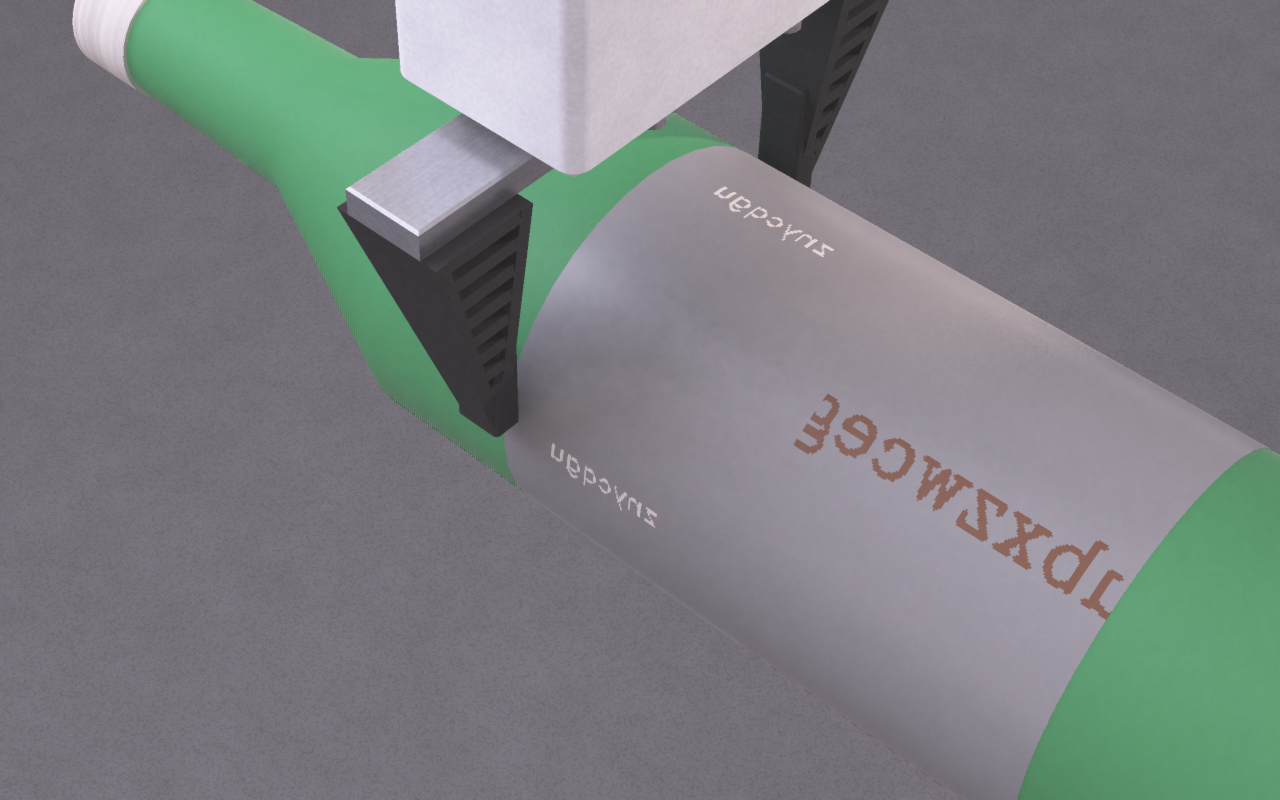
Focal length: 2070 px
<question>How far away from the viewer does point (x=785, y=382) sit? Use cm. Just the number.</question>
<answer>33.5</answer>
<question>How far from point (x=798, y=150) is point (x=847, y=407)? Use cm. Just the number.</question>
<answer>7.8</answer>
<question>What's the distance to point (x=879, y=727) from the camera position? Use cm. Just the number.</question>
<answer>33.9</answer>
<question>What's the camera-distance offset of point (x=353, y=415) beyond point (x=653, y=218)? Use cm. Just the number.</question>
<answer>157.4</answer>
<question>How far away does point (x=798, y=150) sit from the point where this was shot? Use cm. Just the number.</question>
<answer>39.1</answer>
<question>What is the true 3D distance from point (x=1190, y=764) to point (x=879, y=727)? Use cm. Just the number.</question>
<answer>5.7</answer>
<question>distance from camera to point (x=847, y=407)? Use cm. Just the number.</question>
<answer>33.0</answer>
